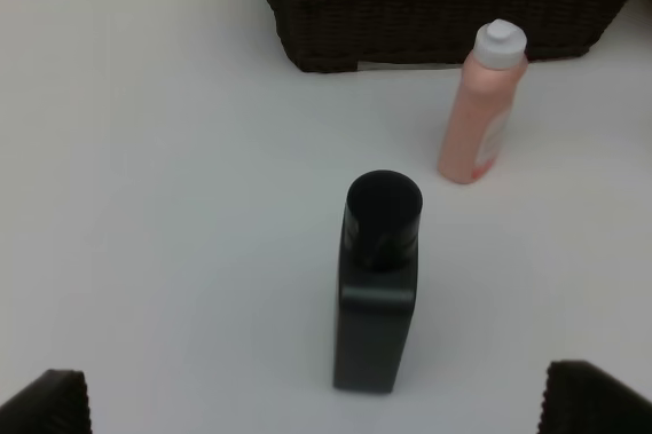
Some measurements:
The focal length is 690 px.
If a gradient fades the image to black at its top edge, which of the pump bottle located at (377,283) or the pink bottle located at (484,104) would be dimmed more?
The pink bottle

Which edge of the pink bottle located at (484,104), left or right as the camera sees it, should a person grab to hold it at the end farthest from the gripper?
Right

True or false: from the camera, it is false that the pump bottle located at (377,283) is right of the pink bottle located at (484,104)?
True

